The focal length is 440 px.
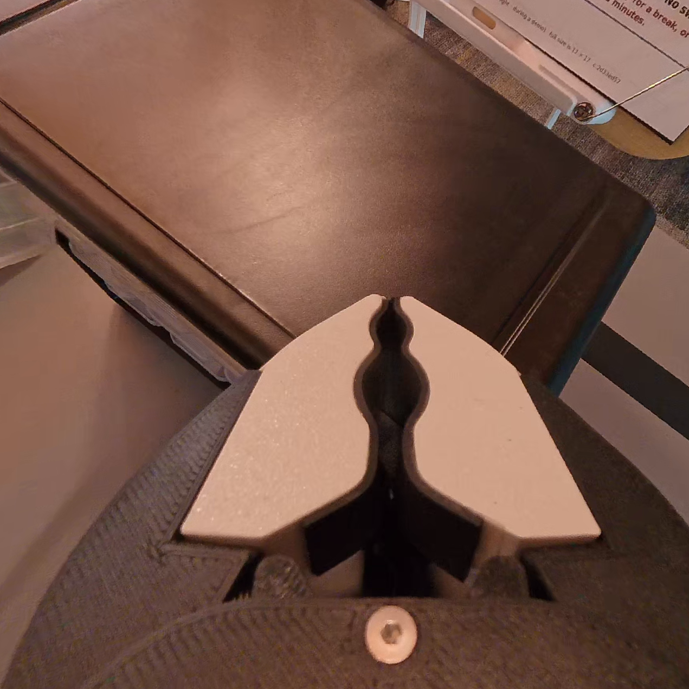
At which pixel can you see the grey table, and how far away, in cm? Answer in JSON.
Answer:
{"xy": [679, 462], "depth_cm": 35.3}

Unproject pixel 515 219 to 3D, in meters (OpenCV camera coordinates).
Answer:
(0.068, -0.049, 0.161)

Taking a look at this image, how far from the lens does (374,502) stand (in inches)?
3.04

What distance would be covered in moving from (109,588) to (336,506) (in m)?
0.03

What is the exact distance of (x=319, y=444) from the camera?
0.264 ft

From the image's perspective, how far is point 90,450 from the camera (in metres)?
0.33

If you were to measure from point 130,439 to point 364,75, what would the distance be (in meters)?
0.29

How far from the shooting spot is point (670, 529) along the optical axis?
61mm

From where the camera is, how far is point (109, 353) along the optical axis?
354mm

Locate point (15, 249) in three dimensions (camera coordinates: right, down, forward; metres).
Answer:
(-0.113, -0.034, 0.167)

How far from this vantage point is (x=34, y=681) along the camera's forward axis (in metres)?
0.05

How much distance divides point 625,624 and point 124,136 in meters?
0.19

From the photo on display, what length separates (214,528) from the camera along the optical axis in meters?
0.07

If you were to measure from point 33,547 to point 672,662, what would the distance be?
1.190ft

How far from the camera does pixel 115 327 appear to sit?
36.1 centimetres
